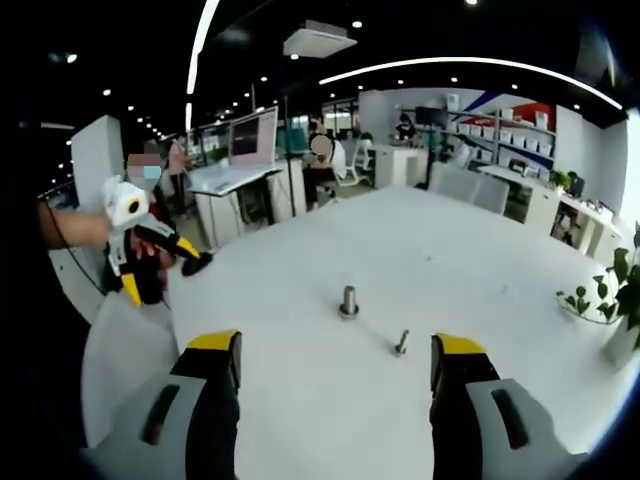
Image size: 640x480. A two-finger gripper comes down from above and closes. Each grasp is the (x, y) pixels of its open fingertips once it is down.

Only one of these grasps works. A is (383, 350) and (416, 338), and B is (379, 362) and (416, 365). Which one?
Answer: A

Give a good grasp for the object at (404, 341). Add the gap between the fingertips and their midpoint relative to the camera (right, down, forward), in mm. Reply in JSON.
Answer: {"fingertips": [[391, 343], [411, 350]], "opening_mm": 34, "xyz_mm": [114, 157, 285]}

